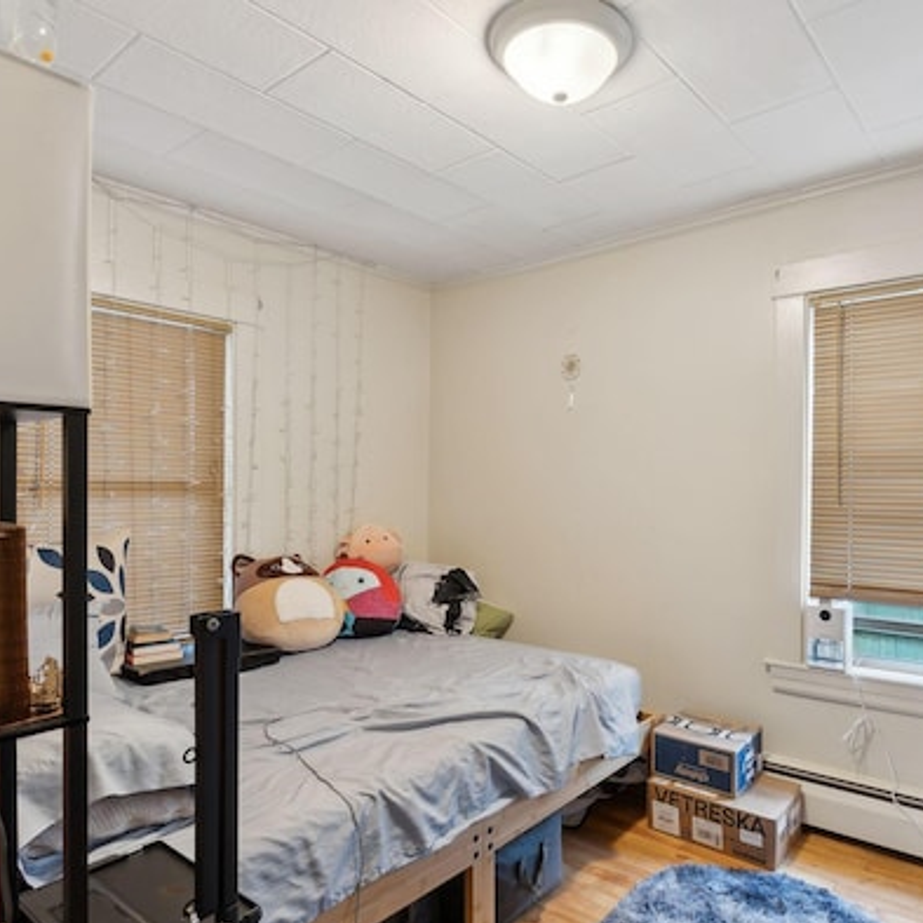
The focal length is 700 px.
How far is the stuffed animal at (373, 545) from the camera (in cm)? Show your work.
Endpoints: (338, 543), (403, 557)
True size ~ 32.2 cm
Apparent size = sqrt((403 - 338)**2 + (557 - 543)**2) = 66 px
Distance = focal length * true size / apparent size = 700 * 32.2 / 66 = 341.5 cm
